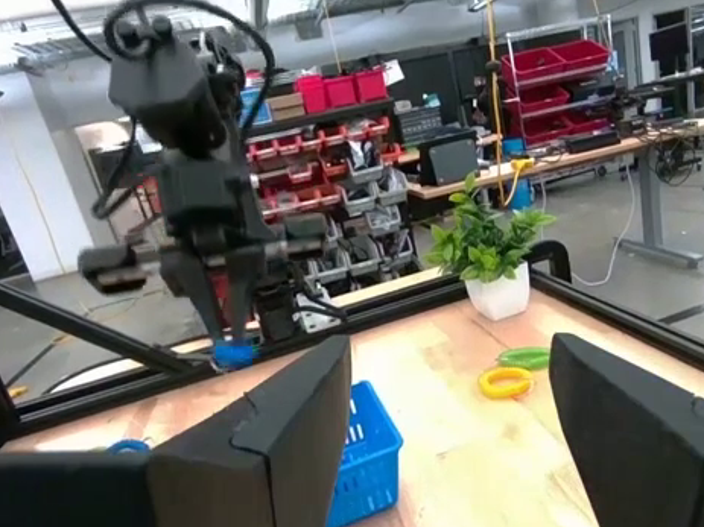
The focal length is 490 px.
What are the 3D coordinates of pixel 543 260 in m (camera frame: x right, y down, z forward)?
(0.304, -0.005, 0.748)

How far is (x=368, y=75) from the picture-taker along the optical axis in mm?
2188

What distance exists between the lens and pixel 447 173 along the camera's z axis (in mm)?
2364

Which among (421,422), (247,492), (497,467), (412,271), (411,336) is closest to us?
(247,492)

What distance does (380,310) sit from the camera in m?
0.71

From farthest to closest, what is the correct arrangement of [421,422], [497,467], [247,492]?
[421,422], [497,467], [247,492]

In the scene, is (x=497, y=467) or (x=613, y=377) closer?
(x=613, y=377)

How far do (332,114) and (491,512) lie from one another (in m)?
2.07

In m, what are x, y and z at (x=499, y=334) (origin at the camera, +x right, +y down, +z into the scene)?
(0.182, 0.088, 0.584)

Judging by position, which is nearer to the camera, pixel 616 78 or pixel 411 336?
pixel 411 336

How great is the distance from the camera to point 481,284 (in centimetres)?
61.0

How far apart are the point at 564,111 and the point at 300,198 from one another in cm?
377.4

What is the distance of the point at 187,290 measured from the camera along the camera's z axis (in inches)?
14.96

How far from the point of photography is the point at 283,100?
2.23 metres

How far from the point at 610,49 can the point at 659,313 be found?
377.6 cm

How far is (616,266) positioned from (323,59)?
336.6 centimetres

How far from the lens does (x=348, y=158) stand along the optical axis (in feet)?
7.45

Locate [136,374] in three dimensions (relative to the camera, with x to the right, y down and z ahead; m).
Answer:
(-0.291, 0.151, 0.692)

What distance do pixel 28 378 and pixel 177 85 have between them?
11.654ft

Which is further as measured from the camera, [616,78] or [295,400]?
[616,78]

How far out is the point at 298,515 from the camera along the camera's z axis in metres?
0.07

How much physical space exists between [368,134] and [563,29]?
391.6 centimetres

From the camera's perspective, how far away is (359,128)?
225.1cm
